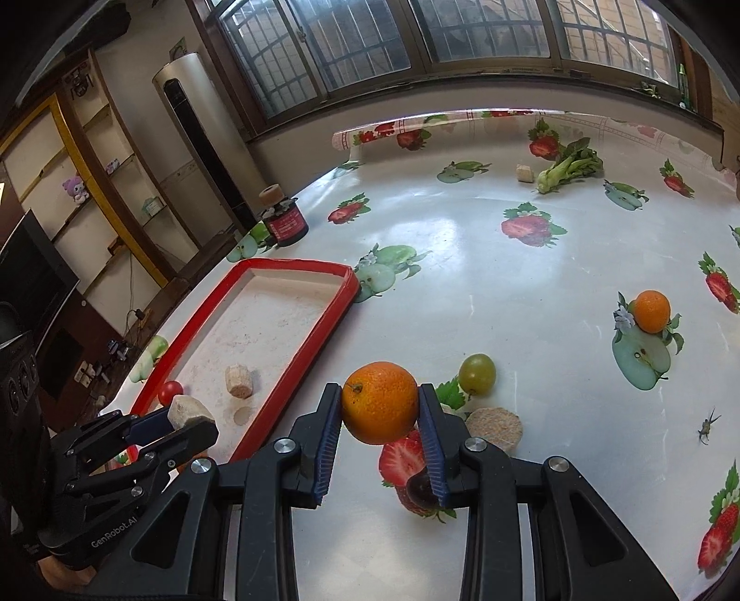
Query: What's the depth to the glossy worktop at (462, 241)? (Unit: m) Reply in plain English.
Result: Relative to the camera, the glossy worktop at (462, 241) sits at a depth of 0.290 meters.
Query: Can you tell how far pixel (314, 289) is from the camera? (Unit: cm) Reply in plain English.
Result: The camera sees pixel (314, 289) at a depth of 31.1 centimeters.
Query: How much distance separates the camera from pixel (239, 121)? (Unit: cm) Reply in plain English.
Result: The distance between the lens and pixel (239, 121) is 152.9 centimeters.
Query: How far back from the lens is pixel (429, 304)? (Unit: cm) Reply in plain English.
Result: The distance between the lens and pixel (429, 304) is 24.8 centimeters.
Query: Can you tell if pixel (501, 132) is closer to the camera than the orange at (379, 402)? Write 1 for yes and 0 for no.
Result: 0
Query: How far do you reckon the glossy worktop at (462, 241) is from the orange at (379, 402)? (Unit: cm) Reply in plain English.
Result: The real-world distance between the glossy worktop at (462, 241) and the orange at (379, 402) is approximately 23.6 centimeters.
